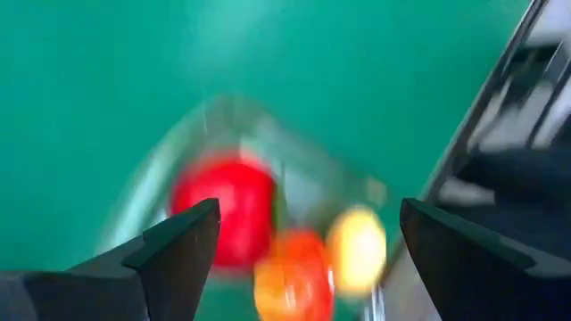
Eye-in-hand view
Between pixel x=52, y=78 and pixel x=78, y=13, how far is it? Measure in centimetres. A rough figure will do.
5 cm.
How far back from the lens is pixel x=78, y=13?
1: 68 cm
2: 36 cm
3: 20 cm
3
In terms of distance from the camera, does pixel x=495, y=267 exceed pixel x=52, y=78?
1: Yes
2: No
2
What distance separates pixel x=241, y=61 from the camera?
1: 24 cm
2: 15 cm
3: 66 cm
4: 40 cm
1
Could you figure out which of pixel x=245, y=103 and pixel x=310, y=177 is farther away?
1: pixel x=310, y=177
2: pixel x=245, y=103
1
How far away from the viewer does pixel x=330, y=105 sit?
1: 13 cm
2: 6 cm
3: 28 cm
3
